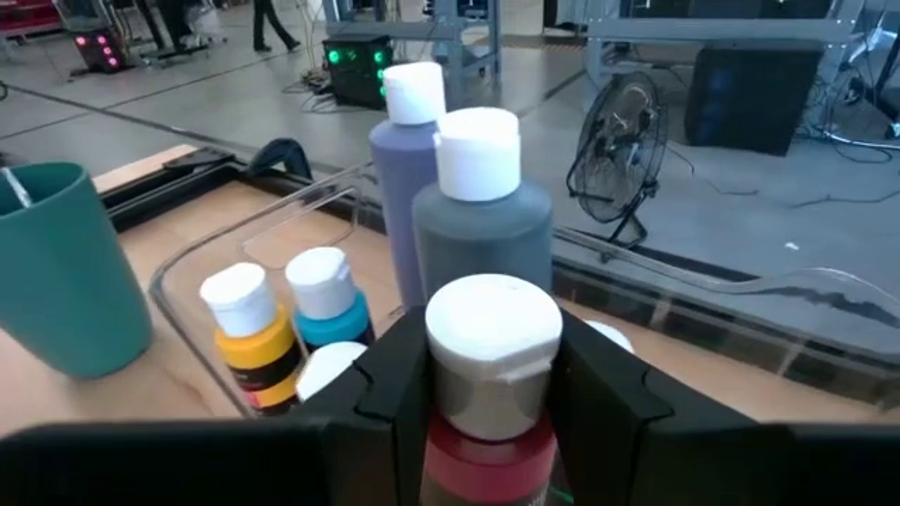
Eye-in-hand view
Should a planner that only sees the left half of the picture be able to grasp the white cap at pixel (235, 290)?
yes
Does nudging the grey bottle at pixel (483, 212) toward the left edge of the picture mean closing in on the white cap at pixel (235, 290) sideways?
yes
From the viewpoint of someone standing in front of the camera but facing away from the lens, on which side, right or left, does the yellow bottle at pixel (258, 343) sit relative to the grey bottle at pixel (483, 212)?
left
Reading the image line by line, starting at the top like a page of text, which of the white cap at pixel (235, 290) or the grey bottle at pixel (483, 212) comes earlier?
the grey bottle
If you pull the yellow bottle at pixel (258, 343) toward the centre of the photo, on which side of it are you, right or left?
right
